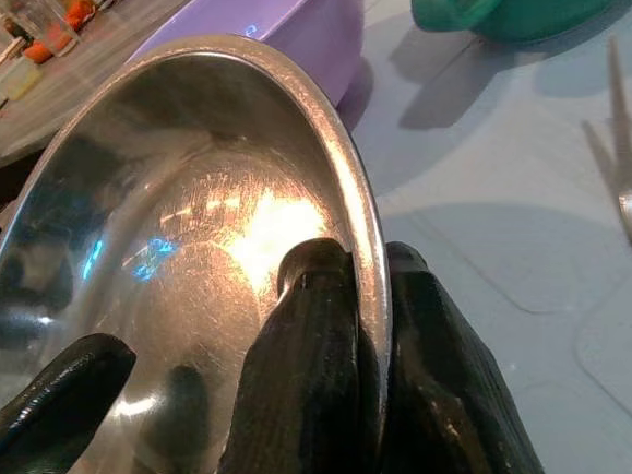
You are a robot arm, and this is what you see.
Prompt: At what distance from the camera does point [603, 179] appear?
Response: 0.122 m

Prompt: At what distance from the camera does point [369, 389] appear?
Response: 0.064 m

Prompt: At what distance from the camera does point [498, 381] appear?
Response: 0.063 m

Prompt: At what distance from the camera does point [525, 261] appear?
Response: 0.122 m

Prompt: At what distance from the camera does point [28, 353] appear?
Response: 0.165 m

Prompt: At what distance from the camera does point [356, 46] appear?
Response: 0.195 m

